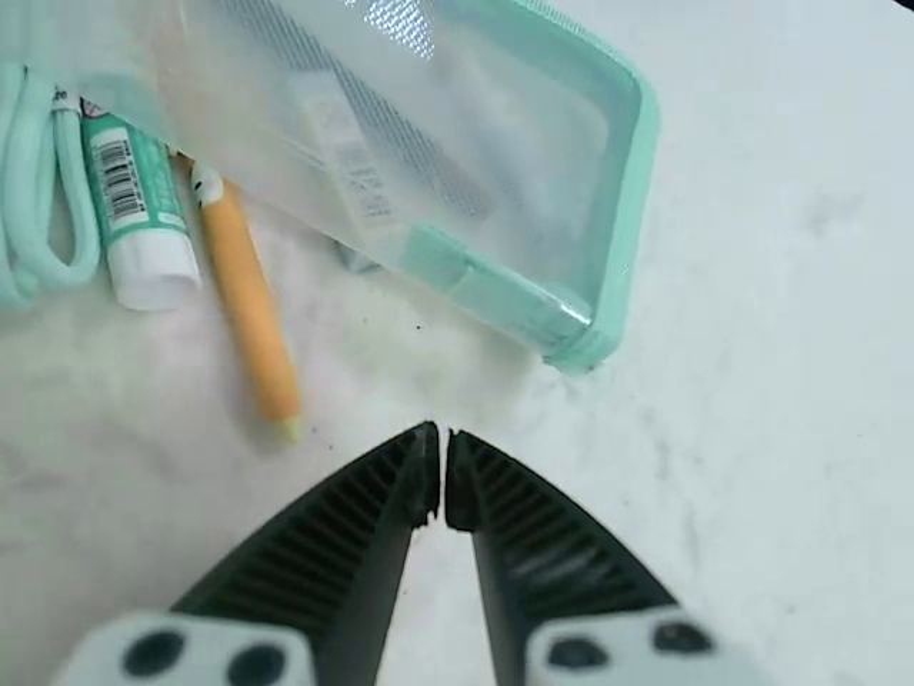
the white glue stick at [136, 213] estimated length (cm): 5
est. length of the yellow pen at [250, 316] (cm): 7
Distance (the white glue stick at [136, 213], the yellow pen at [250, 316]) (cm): 3
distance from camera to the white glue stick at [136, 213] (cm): 15
